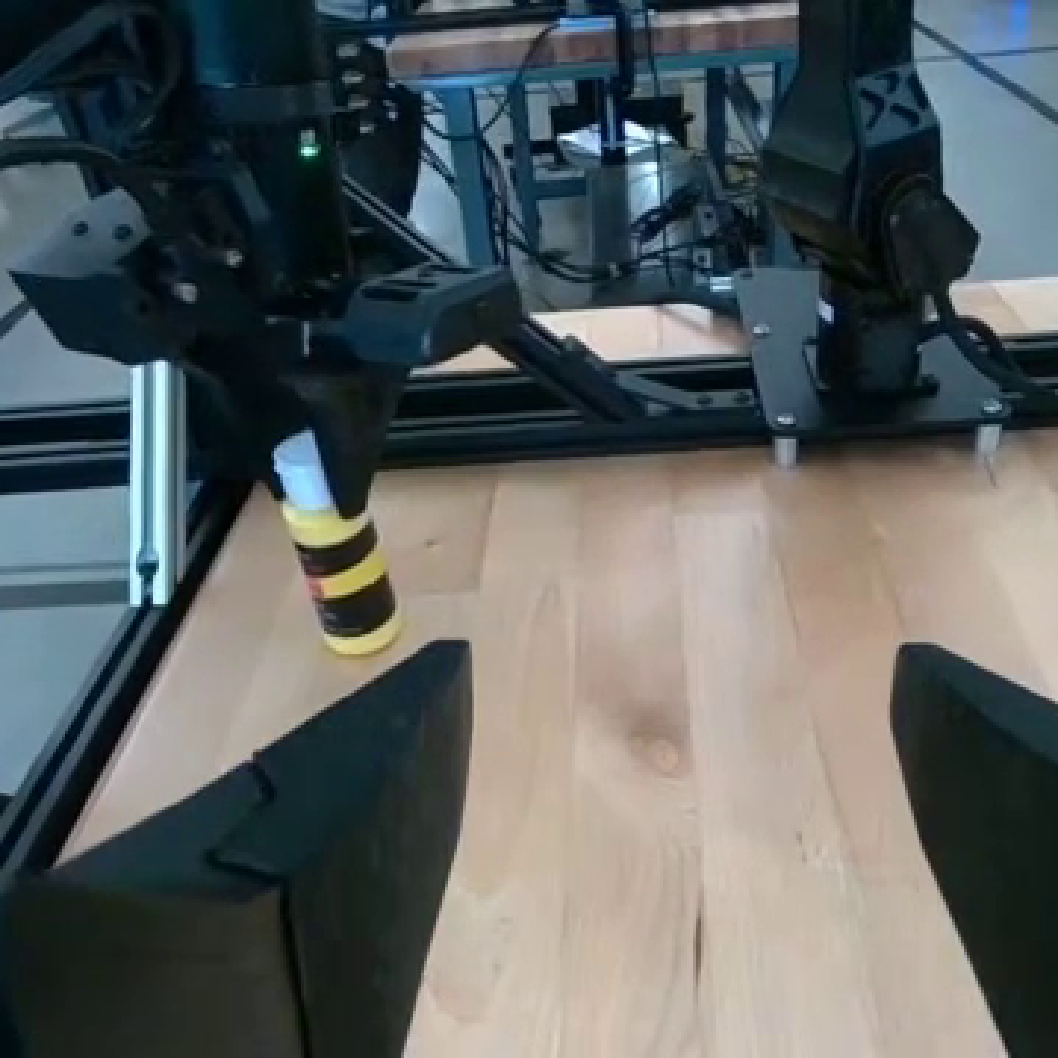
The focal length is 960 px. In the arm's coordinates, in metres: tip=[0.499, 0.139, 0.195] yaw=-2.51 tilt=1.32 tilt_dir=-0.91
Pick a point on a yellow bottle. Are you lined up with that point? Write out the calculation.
Yellow bottle: at (334, 540)
Going straight down, the gripper lands: below the picture
Offset right in the picture ~ -0.134 m
Offset up in the picture ~ 0.232 m
Picture right, in the arm's axes = (cos(yaw), sin(yaw)) = (cos(-2.51), sin(-2.51)) = (-0.807, -0.590)
Picture up, in the arm's axes = (-sin(yaw), cos(yaw)) = (0.590, -0.807)
Move = offset right * picture right + offset up * picture up = -0.134 * (-0.807, -0.590) + 0.232 * (0.590, -0.807) = (0.245, -0.108) m
Goal = tip + move = (0.499, 0.139) + (0.245, -0.108) = (0.744, 0.031) m
Length of the move = sqrt(0.245**2 + (-0.108)**2) = 0.268 m
Lined up (within 0.02 m)? 0.268 >= 0.02, so no
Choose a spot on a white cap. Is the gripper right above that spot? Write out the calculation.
White cap: at (296, 455)
Going straight down, the gripper lands: below the picture
Offset right in the picture ~ -0.141 m
Offset up in the picture ~ 0.241 m
Picture right, in the arm's axes = (cos(yaw), sin(yaw)) = (cos(-2.51), sin(-2.51)) = (-0.807, -0.590)
Picture up, in the arm's axes = (-sin(yaw), cos(yaw)) = (0.590, -0.807)
Move = offset right * picture right + offset up * picture up = -0.141 * (-0.807, -0.590) + 0.241 * (0.590, -0.807) = (0.256, -0.111) m
Goal = tip + move = (0.499, 0.139) + (0.256, -0.111) = (0.755, 0.028) m
Length of the move = sqrt(0.256**2 + (-0.111)**2) = 0.279 m
Lined up (within 0.02 m)? 0.279 >= 0.02, so no
